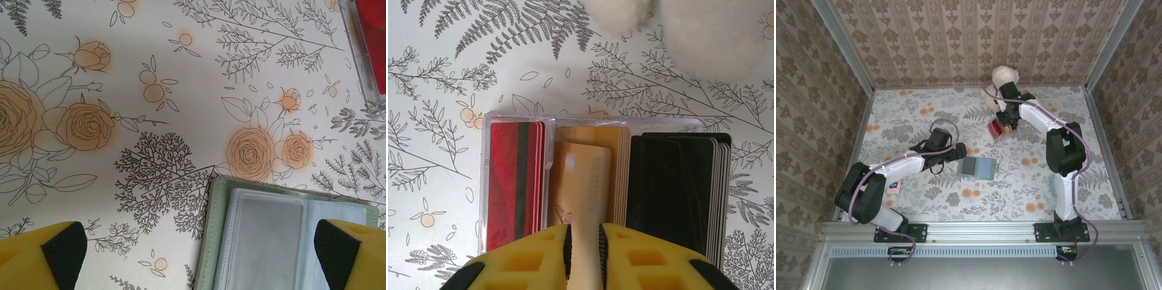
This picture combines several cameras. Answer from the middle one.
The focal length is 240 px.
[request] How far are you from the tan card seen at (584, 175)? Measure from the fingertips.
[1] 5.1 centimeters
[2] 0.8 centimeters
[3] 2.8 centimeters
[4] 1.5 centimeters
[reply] 3
